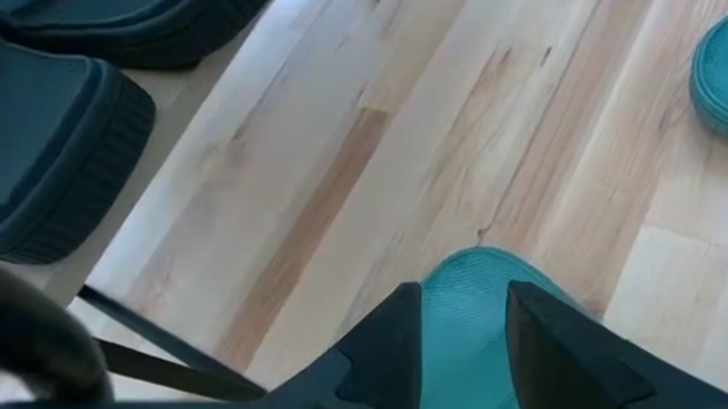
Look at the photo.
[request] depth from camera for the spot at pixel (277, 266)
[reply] 13.6 inches.
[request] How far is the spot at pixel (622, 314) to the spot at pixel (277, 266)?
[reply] 8.3 inches.
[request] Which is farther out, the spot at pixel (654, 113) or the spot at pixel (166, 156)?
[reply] The spot at pixel (654, 113).
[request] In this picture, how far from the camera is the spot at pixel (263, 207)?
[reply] 14.7 inches.
